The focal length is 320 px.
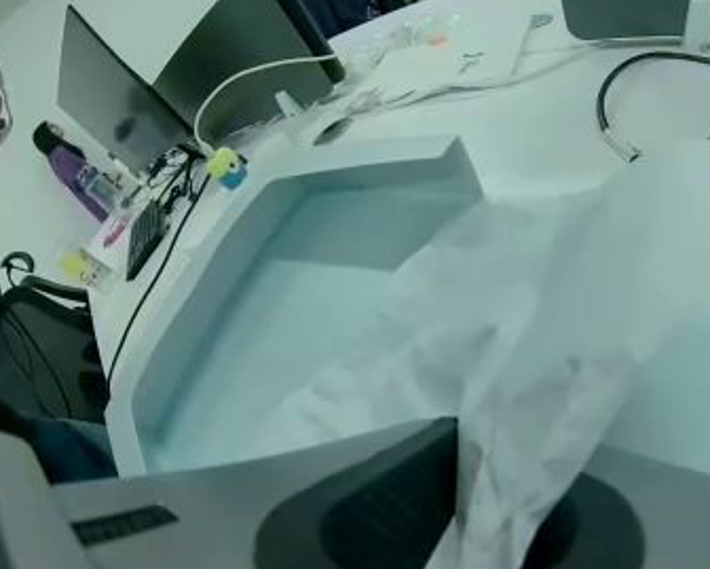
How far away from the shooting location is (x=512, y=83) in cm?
27.0

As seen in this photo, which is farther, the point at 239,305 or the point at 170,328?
the point at 239,305

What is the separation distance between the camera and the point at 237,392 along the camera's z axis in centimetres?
26.4

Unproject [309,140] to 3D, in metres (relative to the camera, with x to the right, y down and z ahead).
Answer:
(-0.079, -0.221, 0.485)

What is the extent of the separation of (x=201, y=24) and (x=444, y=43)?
453mm

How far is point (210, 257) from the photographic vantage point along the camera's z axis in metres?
0.29

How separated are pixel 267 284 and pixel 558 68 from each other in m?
0.37

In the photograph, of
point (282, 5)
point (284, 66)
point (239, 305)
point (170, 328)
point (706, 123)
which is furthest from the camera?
point (284, 66)

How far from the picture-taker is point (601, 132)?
6.93 inches

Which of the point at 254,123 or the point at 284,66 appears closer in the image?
the point at 284,66

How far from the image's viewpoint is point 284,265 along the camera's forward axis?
31.1 centimetres

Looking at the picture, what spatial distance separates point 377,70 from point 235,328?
45.6 centimetres

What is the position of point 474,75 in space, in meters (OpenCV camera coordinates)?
(0.123, -0.241, 0.301)

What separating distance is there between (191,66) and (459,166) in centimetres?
73.3

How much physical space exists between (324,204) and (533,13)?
0.46 m

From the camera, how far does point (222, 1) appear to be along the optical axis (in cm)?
42.7

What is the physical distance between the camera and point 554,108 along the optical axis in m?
0.22

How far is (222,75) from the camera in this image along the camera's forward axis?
23.80 inches

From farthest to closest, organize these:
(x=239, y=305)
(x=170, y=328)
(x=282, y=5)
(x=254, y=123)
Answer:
(x=254, y=123) > (x=282, y=5) > (x=239, y=305) > (x=170, y=328)

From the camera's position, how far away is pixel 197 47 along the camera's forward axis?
55.8cm

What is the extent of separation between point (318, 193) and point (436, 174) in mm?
162

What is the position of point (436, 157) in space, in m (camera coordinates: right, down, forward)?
(0.046, -0.077, 0.179)

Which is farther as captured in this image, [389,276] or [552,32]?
[552,32]
